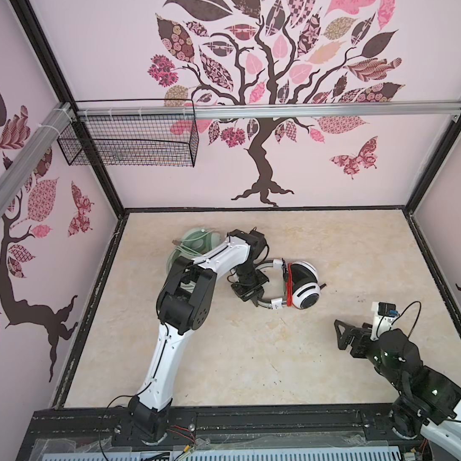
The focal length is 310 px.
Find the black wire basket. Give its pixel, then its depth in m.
(173, 141), 0.810 m
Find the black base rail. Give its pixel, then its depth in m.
(63, 428), 0.768 m
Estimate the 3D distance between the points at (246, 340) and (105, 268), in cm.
59.5
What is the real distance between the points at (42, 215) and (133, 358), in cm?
46.2
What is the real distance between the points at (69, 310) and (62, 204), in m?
0.330
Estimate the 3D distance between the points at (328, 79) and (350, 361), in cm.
81.2
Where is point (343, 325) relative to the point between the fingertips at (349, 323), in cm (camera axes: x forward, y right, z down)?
-6.9, -3.6, -1.4
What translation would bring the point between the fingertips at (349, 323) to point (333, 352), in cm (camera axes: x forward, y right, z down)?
6.0, -2.6, 10.0
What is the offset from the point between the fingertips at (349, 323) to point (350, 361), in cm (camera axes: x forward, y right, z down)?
4.2, 1.7, 11.9
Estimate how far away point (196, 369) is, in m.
0.853
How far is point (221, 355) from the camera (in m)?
0.873
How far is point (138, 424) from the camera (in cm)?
65.4
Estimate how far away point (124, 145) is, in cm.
106.9
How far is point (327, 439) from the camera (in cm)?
74.2
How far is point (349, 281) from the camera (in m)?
1.025
